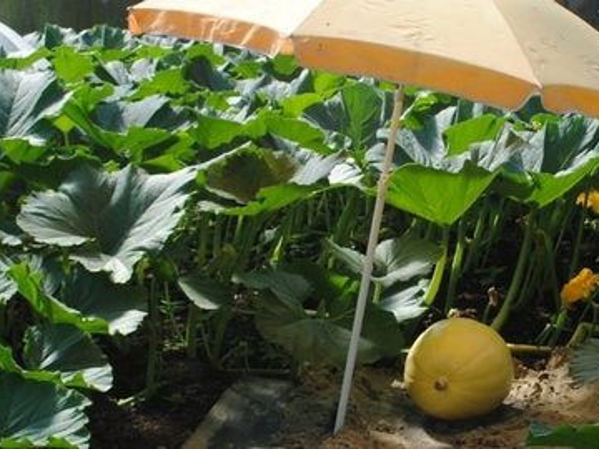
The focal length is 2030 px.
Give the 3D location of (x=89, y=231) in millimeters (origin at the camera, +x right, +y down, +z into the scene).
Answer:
(-351, 13, 3415)

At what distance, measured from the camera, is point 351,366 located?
11.2ft

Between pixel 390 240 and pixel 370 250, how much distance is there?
40cm

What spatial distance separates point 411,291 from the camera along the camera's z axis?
359 centimetres

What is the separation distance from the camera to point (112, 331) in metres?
3.14

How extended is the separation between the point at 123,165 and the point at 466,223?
74 cm

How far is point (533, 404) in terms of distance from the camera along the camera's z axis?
3675 mm

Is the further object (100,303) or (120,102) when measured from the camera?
(120,102)

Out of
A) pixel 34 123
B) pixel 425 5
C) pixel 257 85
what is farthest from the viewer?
pixel 257 85

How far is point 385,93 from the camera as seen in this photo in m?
4.48

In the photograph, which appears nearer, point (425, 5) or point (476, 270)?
point (425, 5)

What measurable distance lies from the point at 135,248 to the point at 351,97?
1.11 meters

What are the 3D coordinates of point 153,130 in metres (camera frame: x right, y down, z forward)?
(-0.27, -0.17, 3.76)

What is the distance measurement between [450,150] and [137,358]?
739 mm

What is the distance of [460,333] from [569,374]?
0.21 metres

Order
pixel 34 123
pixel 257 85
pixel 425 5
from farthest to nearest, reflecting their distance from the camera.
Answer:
pixel 257 85
pixel 34 123
pixel 425 5

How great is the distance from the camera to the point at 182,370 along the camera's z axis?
3.75 metres

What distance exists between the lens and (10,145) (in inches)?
142

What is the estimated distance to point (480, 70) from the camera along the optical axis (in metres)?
3.17

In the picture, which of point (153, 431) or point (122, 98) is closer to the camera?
point (153, 431)

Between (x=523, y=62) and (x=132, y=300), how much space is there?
2.43 feet

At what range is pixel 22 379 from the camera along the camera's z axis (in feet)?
10.1

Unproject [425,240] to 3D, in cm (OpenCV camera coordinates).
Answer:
(23, 3, 374)
